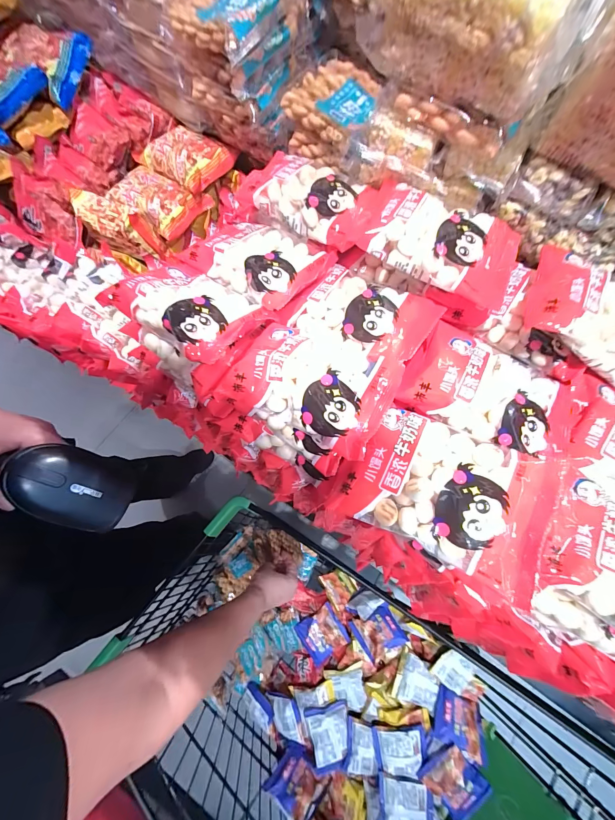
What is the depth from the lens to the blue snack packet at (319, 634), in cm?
66.6
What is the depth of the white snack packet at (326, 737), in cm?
58.9
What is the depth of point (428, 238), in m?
0.211
